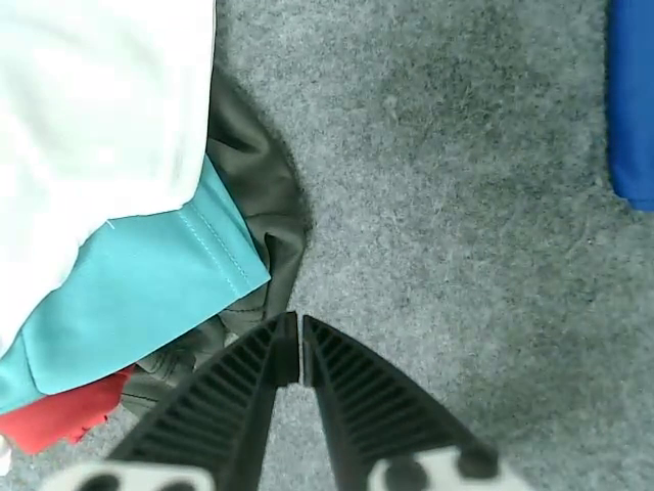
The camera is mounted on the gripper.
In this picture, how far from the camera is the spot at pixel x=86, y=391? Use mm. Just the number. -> 191
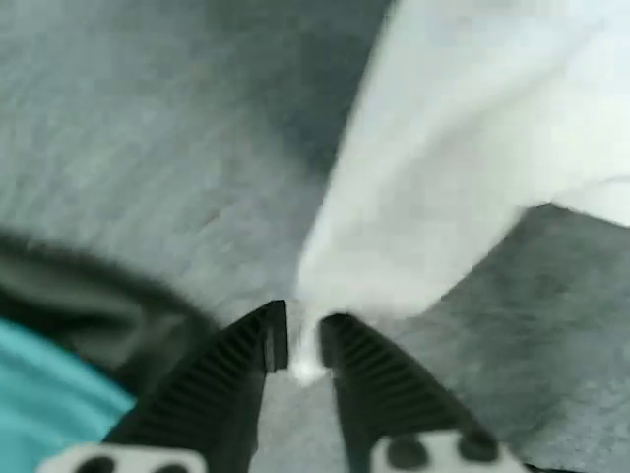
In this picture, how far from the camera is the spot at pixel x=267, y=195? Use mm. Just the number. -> 176
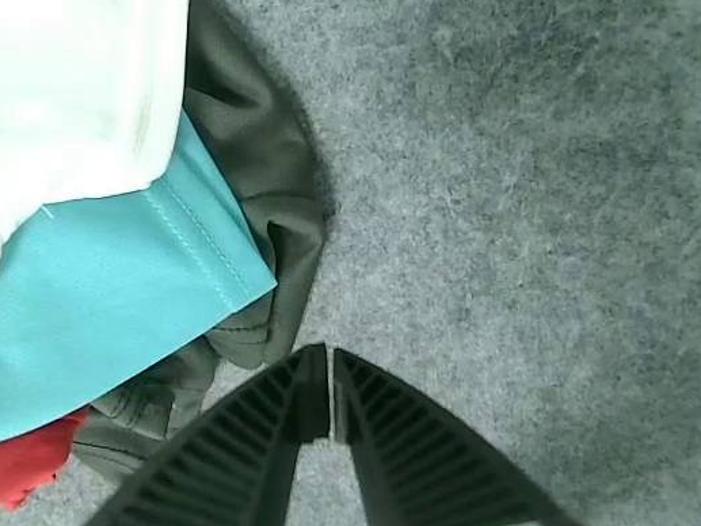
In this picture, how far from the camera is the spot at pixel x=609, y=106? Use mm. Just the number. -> 216
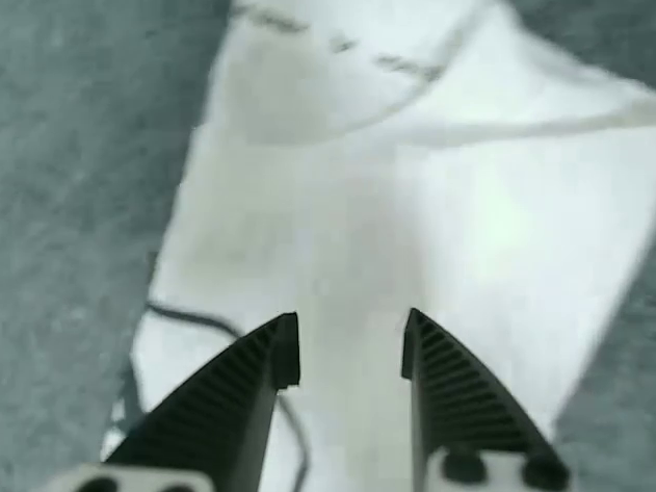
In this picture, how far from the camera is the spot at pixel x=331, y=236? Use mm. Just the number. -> 156
